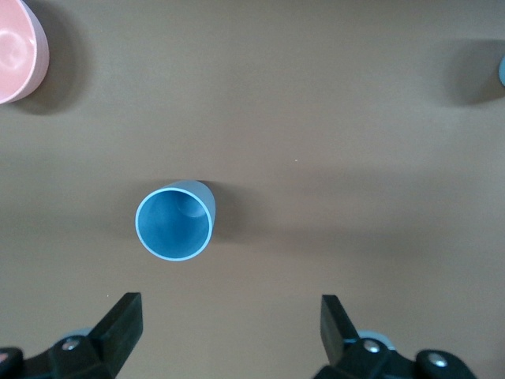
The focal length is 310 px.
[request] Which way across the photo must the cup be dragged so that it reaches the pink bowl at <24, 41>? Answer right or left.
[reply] left
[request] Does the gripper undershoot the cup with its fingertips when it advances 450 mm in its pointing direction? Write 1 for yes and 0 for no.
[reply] 0
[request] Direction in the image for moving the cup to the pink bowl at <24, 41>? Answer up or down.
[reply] up
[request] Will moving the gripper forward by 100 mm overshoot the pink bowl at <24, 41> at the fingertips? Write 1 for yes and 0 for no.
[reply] 0
